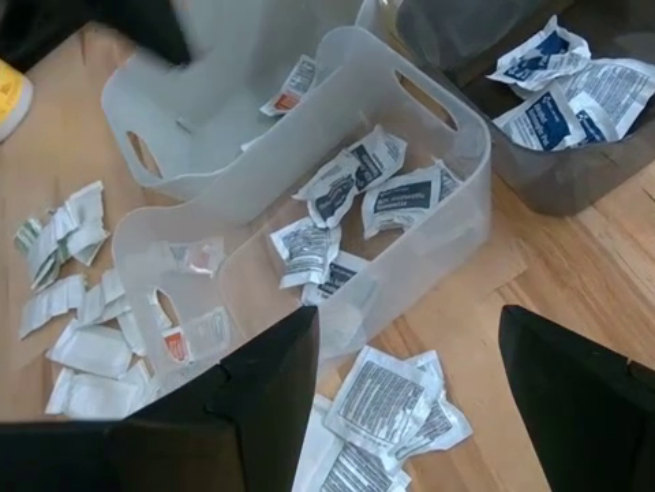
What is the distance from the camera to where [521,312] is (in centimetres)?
9.7

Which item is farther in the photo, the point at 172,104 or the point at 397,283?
the point at 172,104

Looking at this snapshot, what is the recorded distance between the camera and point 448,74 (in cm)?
29.9

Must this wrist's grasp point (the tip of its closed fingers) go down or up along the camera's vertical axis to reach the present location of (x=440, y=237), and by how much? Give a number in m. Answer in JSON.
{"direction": "up", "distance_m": 0.024}

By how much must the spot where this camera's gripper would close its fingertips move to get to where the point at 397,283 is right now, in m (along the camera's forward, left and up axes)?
(0.121, -0.015, 0.000)

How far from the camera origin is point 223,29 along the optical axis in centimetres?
36.0

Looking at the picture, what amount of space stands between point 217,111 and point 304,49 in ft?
0.305

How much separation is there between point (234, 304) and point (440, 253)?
15.9 centimetres

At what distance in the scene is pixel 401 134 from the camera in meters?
0.293

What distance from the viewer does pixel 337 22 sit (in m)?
0.379

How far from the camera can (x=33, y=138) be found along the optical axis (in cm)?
54.9

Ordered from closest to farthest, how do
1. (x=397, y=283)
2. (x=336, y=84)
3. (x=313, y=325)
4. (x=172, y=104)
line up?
(x=313, y=325) → (x=397, y=283) → (x=336, y=84) → (x=172, y=104)

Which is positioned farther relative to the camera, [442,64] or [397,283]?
[442,64]

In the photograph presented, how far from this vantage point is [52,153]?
1.689 ft

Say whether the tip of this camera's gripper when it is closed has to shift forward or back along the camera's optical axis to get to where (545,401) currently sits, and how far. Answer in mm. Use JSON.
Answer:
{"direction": "back", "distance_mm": 27}

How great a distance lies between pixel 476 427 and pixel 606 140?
0.560 ft

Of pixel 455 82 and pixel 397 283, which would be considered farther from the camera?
pixel 455 82

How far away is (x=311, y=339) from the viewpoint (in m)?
0.095

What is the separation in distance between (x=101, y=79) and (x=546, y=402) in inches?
22.99

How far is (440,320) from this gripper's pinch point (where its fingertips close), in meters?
0.150

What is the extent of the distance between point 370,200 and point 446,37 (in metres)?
0.116

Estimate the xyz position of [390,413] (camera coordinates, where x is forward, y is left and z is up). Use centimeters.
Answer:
(23.3, -3.4, -8.9)

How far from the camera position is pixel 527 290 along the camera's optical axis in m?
0.232

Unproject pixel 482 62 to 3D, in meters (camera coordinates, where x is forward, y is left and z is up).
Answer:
(0.294, -0.106, 0.125)

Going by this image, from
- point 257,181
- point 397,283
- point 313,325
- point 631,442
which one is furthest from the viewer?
point 257,181

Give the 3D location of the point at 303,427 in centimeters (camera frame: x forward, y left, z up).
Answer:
(9.3, 0.5, -3.8)

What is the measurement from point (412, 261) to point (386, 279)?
0.015m
